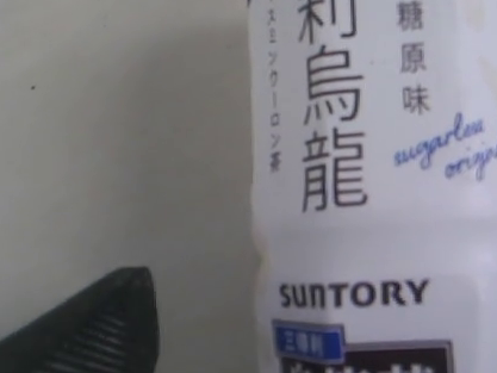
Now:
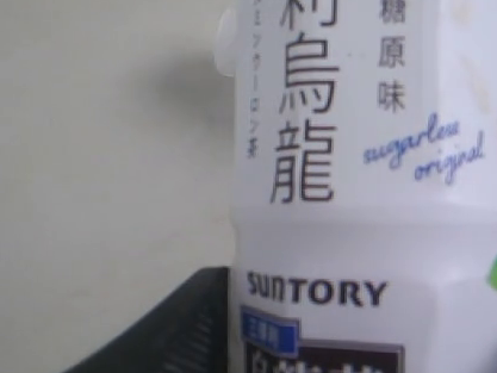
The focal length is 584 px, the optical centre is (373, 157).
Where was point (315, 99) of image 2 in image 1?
moved
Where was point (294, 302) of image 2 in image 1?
moved
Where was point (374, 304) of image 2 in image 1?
moved
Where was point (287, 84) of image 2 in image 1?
moved
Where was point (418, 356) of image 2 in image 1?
moved
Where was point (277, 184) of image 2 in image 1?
moved
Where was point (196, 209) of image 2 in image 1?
out of view
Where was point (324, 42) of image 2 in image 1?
moved
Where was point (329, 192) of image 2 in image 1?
moved
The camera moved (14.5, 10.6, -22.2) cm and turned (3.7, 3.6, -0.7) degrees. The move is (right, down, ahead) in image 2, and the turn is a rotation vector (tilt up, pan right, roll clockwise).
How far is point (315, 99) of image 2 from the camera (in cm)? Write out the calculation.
Same point in image 1: it moved, so can't triangulate
Depth ≈ 10.0 cm
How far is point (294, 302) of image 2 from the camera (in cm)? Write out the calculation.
Same point in image 1: it moved, so can't triangulate
Depth ≈ 9.6 cm
